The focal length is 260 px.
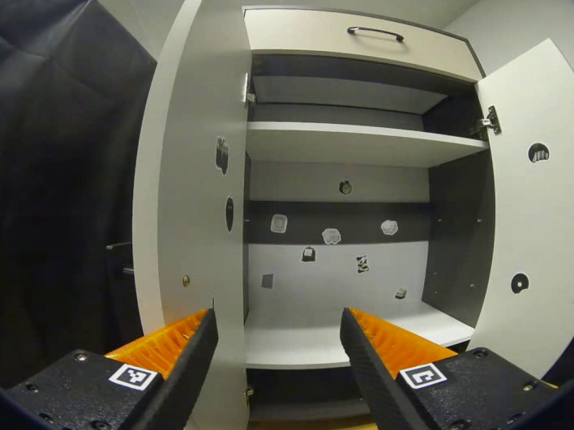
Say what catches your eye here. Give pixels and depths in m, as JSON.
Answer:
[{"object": "handle", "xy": [376, 32], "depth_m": 0.396}]

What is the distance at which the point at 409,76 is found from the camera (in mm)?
429

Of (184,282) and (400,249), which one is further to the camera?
(400,249)

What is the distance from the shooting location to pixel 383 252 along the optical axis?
60.9 cm

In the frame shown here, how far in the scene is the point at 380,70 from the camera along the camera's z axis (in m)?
0.43

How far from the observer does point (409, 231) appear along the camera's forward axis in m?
0.61

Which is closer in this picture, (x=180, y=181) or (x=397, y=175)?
(x=180, y=181)

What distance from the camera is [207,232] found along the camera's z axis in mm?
195

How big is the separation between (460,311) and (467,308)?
0.085ft

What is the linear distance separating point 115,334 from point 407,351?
34.70 inches

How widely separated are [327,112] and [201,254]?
59.4cm

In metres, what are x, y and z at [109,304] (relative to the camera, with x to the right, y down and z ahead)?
(-0.546, 0.333, 0.628)

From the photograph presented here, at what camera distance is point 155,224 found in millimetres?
111

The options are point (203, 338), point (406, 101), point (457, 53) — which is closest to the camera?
point (203, 338)

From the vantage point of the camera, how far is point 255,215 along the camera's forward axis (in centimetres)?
60.2

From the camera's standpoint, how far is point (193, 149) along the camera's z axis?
0.516 feet

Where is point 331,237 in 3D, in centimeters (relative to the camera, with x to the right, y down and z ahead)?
(10.7, 6.2, 60.6)

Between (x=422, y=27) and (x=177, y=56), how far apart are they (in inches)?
25.44
